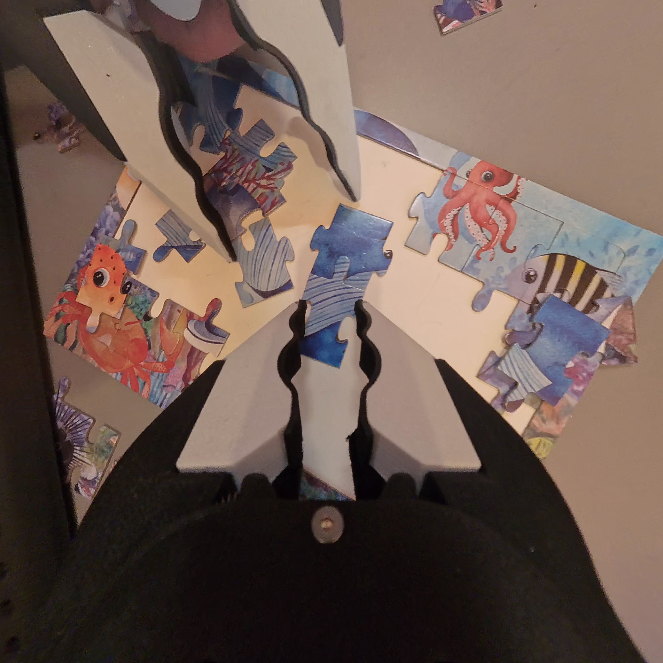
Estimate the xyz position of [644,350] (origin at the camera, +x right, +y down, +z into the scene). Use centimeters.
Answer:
(15.9, 0.9, 14.3)

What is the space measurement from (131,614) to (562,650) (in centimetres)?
5.9

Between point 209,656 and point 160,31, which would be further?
point 160,31

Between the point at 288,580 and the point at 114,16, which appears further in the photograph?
the point at 114,16

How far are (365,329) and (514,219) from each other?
0.109m

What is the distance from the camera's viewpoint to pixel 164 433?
69 mm

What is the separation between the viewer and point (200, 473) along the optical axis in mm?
61

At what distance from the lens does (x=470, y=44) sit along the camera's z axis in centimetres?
15.8

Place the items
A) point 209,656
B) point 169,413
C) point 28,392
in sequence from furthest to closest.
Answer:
point 28,392
point 169,413
point 209,656

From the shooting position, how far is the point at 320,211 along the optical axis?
0.548 feet

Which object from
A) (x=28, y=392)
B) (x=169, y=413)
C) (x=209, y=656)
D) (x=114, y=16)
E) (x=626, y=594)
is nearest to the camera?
(x=209, y=656)

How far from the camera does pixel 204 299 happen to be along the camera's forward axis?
17.5 cm

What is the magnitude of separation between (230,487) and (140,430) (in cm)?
15.6

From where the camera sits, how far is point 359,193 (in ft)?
0.511

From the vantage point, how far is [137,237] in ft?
0.597

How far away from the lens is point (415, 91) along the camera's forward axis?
16.1 centimetres

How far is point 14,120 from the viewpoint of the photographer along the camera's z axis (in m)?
0.195

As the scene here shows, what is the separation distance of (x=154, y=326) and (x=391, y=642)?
191 mm

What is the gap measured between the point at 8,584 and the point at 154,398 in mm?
129

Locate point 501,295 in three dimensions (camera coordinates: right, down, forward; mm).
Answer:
(93, -20, 154)

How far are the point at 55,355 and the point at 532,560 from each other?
26.1 centimetres

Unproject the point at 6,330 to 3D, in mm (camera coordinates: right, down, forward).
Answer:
(-203, -1, 174)

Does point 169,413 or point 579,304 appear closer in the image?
point 169,413
